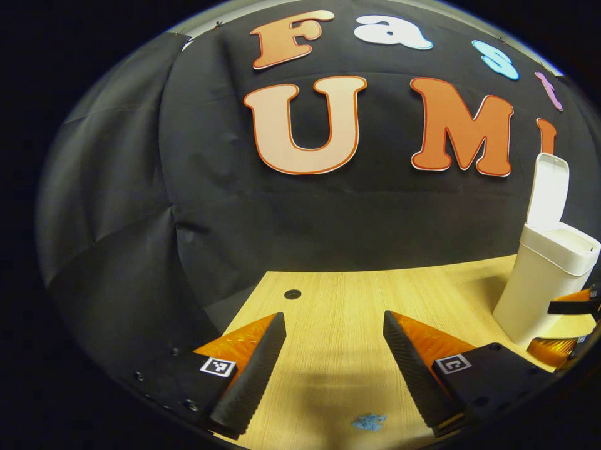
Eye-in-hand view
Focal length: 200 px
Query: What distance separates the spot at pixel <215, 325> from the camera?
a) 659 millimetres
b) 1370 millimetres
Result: a)
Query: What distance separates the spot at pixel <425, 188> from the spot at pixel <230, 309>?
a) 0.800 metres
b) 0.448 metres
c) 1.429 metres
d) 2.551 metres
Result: a)
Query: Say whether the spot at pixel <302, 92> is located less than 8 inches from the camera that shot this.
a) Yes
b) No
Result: b)
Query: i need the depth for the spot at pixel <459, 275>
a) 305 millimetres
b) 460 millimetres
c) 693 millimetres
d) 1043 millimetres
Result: b)
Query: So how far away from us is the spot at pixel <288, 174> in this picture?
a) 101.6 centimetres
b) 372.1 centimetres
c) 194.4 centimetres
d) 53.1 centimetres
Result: d)
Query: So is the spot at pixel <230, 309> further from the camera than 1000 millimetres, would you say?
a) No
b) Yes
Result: a)
